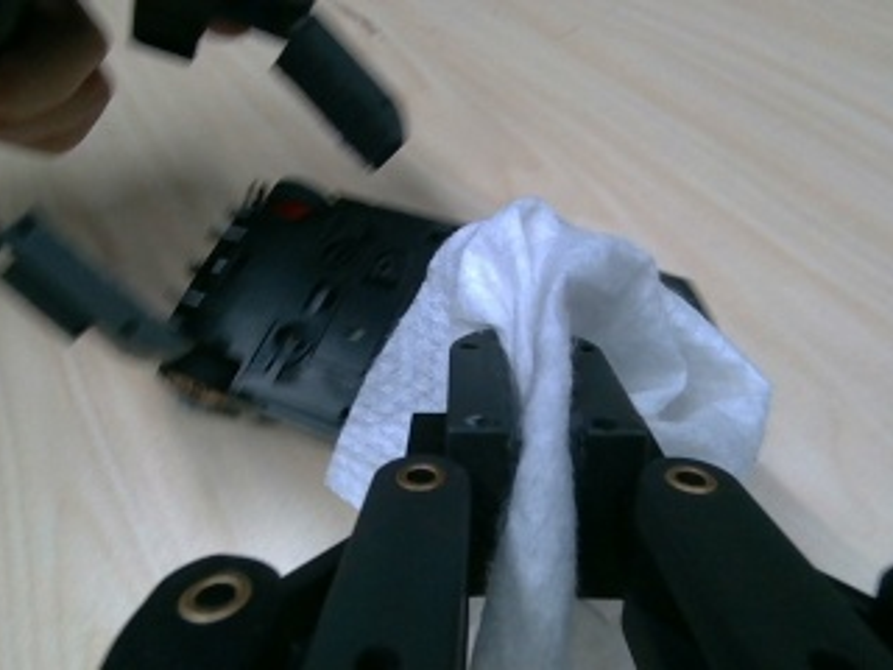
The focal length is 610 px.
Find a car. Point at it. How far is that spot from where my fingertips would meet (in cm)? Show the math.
Where the fingertips would meet: at (507, 370), depth ≈ 11.2 cm
Car: at (299, 300), depth ≈ 15.9 cm
Forward = object depth − fingertip depth = 15.9 − 11.2 = 4.7 cm
Right of the fingertips ≈ -5.1 cm
Down from the fingertips ≈ -1.6 cm
Distance = √(forward² + right² + down²) = √(4.7² + (-5.1)² + (-1.6)²) = 7.1 cm
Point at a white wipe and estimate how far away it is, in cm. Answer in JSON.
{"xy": [526, 280], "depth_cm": 9.2}
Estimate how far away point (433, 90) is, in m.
0.268
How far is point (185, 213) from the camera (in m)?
0.237
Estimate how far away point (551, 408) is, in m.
0.081
